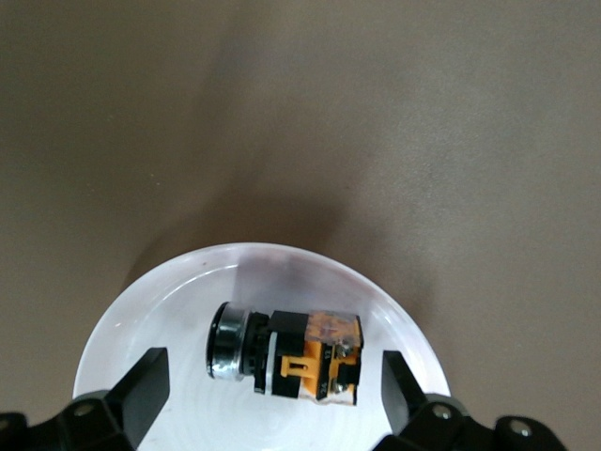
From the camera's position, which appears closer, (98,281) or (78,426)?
(78,426)

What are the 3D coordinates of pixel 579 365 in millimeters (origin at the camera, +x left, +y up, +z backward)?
(-136, -68, -177)

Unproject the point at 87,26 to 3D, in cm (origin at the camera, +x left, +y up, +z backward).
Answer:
(10.7, 10.0, -18.0)

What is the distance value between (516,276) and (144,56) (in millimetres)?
212

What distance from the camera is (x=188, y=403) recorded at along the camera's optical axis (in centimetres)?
19.1

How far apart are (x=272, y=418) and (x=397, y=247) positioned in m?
0.110

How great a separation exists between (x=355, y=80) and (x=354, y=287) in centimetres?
9.8

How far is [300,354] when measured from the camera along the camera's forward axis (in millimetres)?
149

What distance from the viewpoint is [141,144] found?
0.603 feet

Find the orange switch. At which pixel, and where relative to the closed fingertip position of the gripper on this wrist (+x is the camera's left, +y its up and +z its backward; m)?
(286, 360), offset (-0.004, 0.005, 0.015)

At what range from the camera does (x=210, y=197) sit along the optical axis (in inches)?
7.23

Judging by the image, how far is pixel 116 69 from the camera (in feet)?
0.593

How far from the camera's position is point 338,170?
0.580 ft

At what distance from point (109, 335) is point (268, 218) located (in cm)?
10.1

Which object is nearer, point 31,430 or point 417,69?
point 31,430

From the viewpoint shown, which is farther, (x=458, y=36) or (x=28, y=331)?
(x=28, y=331)

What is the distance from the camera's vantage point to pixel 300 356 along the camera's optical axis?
0.489 feet

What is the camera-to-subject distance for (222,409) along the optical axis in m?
0.191
